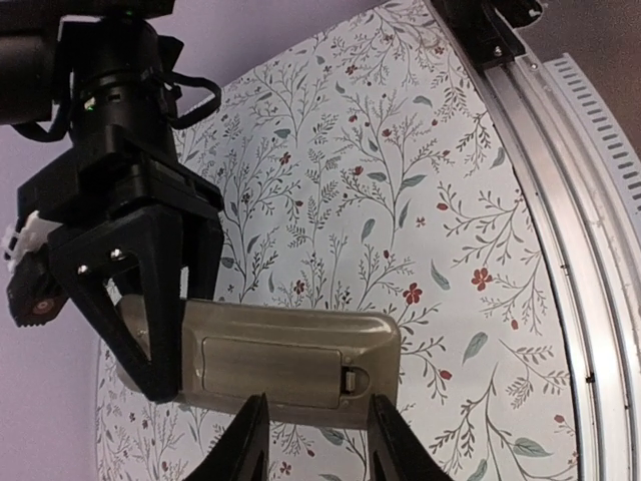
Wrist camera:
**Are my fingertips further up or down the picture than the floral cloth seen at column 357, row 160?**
down

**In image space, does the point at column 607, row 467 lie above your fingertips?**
no

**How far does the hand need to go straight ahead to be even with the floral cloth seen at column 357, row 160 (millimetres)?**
around 322mm

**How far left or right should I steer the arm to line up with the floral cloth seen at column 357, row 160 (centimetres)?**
4cm right

